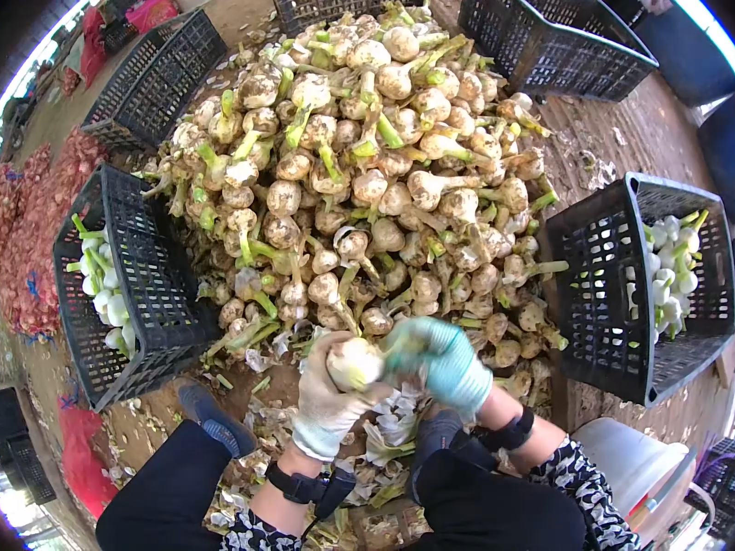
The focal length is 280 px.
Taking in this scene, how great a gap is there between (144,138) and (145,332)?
1.854 ft

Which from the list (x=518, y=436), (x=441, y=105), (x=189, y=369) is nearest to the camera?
(x=518, y=436)

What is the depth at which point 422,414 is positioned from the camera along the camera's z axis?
1.595 feet

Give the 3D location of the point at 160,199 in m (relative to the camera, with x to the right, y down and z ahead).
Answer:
(-0.499, -0.189, 0.532)

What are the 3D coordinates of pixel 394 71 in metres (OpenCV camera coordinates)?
(0.034, -0.281, 0.314)

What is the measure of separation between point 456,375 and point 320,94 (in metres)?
0.379

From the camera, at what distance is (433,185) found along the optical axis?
379mm

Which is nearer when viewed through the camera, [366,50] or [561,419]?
[366,50]

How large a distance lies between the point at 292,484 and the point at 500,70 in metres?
0.814

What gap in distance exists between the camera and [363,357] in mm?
273

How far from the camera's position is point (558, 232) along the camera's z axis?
1.306 ft

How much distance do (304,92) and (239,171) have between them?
0.137 meters

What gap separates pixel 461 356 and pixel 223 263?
44.9 centimetres

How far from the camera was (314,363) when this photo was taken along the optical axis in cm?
28.0

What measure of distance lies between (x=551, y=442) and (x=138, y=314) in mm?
581

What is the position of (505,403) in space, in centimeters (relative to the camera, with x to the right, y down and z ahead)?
(14.4, 13.4, 25.0)

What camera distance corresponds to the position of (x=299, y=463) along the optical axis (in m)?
0.241

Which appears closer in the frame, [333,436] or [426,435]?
[333,436]

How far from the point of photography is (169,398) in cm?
53.0

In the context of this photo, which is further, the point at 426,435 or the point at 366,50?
the point at 426,435

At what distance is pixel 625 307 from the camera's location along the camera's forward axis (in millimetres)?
248

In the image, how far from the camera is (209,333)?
0.510 metres

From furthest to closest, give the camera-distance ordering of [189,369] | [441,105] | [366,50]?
[189,369] > [441,105] > [366,50]
